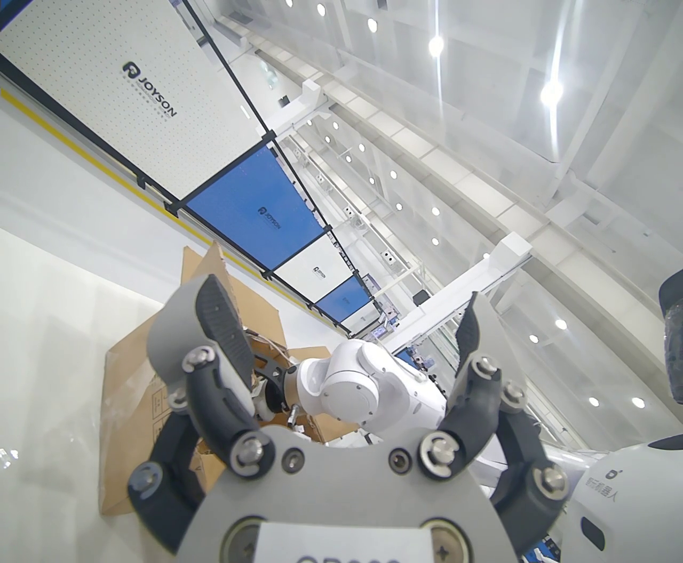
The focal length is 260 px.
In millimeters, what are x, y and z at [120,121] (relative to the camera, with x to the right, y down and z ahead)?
(-1618, -1128, 1672)

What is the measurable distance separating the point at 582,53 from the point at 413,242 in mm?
5728

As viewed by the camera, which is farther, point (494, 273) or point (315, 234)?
point (494, 273)

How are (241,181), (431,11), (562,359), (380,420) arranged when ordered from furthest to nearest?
1. (562,359)
2. (431,11)
3. (241,181)
4. (380,420)

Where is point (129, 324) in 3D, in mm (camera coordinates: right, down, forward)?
(-414, 83, 461)

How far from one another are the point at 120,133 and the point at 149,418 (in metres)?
2.360

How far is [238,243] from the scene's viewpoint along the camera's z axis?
119.38 inches

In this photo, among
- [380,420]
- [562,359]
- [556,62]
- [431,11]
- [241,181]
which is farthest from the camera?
[562,359]

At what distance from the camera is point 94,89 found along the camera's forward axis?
4.812 ft

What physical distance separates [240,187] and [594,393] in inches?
356.77

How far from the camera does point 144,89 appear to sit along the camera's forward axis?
63.04 inches

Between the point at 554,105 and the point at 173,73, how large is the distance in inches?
197.72

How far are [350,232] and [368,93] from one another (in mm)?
3979

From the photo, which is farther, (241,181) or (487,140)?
(487,140)

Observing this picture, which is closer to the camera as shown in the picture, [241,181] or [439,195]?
[241,181]

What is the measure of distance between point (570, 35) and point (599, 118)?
3.932ft

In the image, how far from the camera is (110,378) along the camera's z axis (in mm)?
361

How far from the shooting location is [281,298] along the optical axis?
3689 mm

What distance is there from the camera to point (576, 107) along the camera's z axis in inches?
135.59

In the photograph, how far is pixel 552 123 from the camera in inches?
152.28

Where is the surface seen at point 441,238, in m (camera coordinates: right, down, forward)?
(2.918, -1.351, 8.036)

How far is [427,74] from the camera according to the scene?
5276 mm

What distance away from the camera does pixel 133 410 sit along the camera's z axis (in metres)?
0.325
